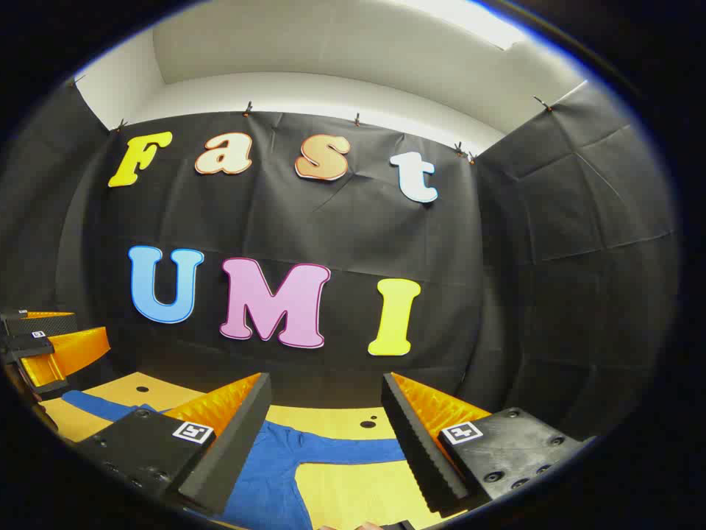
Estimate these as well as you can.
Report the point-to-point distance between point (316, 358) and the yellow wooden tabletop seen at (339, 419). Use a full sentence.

The 3D distance between point (316, 358) and the yellow wooden tabletop seen at (339, 419) comes to 29.1 centimeters.

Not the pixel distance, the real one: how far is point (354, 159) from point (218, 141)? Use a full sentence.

The 3D distance between point (354, 159) and point (218, 141) comes to 62.2 centimeters.

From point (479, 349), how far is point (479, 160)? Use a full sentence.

The direct distance between point (479, 349) and point (479, 160) works out to 117.5 centimeters.

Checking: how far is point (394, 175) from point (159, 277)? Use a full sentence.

The estimated distance from point (159, 277) to point (394, 175) is 106.1 centimeters.

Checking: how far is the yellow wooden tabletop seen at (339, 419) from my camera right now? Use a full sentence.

Seen from the camera, the yellow wooden tabletop seen at (339, 419) lies at a depth of 68.3 centimeters.

